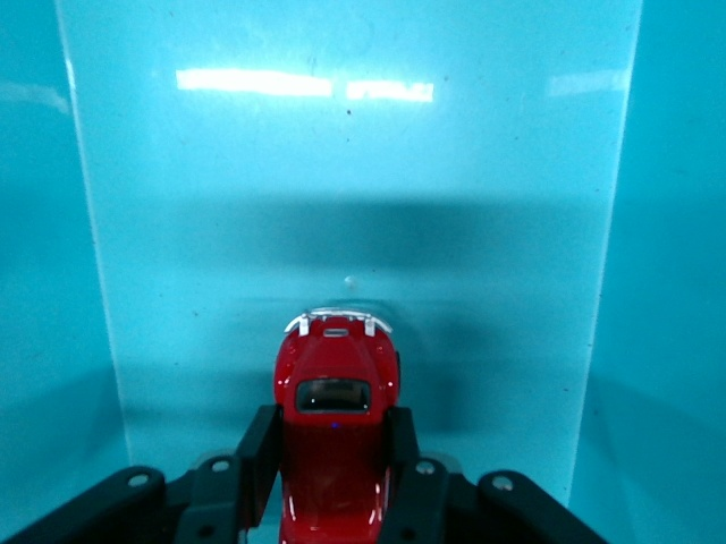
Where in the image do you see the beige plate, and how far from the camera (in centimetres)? I can't answer that: there isn't a beige plate in the photo.
